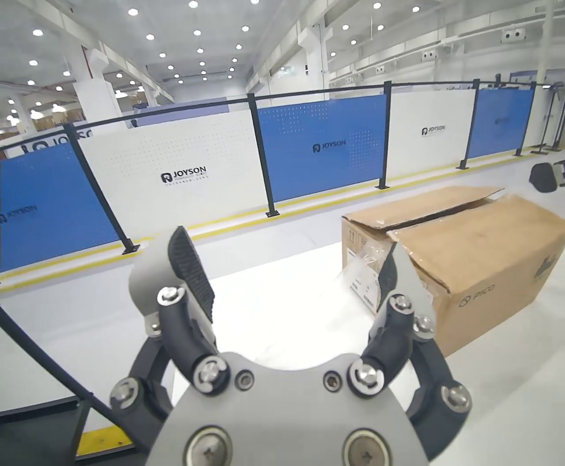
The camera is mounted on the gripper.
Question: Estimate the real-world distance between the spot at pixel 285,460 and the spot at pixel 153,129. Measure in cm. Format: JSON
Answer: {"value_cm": 223.3}

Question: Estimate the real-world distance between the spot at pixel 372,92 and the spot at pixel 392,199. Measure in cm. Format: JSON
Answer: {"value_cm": 118.6}

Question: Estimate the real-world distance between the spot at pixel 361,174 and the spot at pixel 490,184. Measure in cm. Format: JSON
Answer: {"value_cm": 159.8}

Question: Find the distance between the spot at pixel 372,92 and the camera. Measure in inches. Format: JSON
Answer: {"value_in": 87.9}

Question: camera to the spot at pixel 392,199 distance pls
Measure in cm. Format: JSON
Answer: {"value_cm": 235.5}

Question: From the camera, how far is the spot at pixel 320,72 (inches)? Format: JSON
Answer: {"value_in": 260.4}

